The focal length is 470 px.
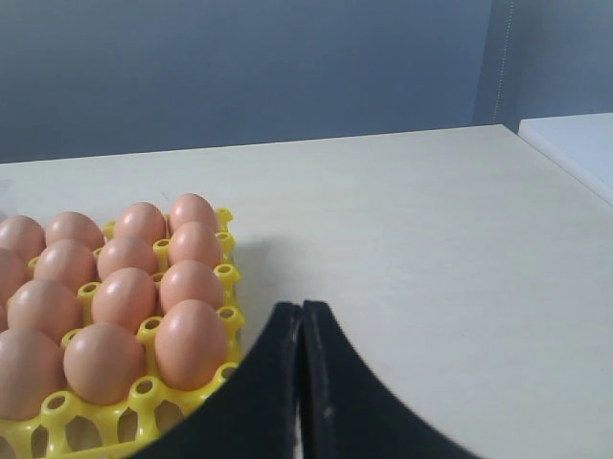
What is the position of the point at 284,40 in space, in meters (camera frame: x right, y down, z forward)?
(-0.038, -0.317, 0.889)

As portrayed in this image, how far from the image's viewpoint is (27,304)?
0.985 feet

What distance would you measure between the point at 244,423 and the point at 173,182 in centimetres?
54.9

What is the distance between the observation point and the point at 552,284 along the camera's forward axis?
0.401m

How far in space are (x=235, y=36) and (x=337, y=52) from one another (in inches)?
7.66

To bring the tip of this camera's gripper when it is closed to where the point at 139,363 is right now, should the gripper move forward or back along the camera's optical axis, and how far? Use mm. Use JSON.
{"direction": "forward", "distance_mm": 166}

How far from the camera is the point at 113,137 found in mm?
970

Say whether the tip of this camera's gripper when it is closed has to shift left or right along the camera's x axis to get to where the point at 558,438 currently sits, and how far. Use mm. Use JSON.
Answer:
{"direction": "right", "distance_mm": 152}

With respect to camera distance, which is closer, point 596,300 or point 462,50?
point 596,300

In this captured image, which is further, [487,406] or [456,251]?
[456,251]

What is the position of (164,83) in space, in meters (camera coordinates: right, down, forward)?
(-0.272, -0.243, 0.916)

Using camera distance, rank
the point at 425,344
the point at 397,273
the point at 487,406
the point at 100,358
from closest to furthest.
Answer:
the point at 100,358 < the point at 487,406 < the point at 425,344 < the point at 397,273

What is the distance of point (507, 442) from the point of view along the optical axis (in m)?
0.283

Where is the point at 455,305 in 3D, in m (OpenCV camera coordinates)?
(0.121, 0.078, 0.383)

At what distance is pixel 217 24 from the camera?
0.866m

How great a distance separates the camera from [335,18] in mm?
875

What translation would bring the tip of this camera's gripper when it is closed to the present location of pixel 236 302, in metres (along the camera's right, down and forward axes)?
(-0.052, 0.040, 0.242)

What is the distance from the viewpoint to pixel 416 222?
1.610 feet

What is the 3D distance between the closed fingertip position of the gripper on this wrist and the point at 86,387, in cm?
20.3

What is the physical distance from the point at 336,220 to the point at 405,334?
16.8 cm

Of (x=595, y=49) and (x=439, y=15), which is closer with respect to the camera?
(x=595, y=49)

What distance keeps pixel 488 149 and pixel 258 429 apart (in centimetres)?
63.0

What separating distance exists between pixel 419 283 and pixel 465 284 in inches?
1.54

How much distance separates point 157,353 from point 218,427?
9.42 inches

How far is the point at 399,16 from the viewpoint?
2.888ft

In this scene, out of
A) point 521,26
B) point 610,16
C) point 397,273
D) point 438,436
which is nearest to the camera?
point 438,436

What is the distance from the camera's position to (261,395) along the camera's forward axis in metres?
0.075
